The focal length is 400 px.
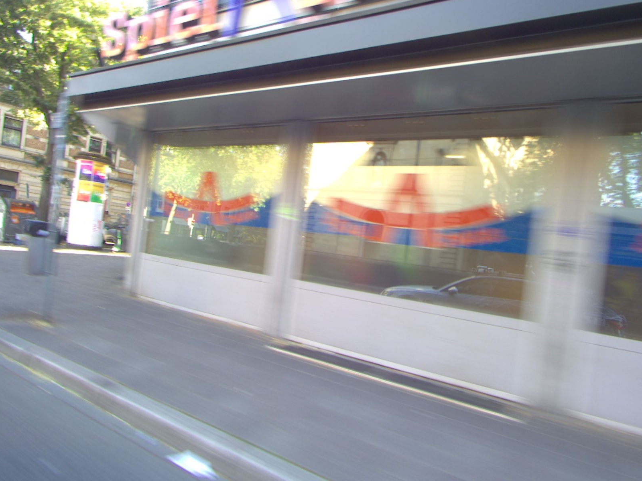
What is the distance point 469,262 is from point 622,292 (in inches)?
53.3

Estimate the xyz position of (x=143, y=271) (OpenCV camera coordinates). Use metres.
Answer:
(-3.20, 0.53, 7.05)

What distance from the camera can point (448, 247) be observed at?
449cm

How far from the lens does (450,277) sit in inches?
176

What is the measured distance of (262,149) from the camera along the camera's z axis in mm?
7223

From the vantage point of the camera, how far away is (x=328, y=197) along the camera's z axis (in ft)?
17.3

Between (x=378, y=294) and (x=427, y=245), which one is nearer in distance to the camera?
(x=427, y=245)

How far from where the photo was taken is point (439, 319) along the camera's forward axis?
446 centimetres

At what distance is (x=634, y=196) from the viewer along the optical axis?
3721 millimetres

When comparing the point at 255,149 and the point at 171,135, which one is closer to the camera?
the point at 255,149

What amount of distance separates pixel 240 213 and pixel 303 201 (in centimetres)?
110

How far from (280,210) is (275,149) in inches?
36.0

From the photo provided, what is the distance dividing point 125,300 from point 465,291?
18.6 feet

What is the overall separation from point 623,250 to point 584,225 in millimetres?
378

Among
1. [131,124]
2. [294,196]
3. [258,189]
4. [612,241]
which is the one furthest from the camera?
[131,124]

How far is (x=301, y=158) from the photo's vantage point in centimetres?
545

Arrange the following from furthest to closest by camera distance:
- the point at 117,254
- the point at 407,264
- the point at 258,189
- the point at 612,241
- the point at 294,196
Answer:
1. the point at 117,254
2. the point at 258,189
3. the point at 294,196
4. the point at 407,264
5. the point at 612,241

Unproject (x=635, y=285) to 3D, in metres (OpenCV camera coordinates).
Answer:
(2.85, 0.39, 3.65)

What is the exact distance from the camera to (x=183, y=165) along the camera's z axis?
22.2 ft

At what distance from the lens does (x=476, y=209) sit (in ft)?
14.4

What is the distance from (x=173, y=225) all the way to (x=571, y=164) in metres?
8.08

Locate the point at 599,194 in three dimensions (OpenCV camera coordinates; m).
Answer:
(2.65, -0.42, 3.85)

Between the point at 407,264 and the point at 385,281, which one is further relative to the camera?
the point at 385,281
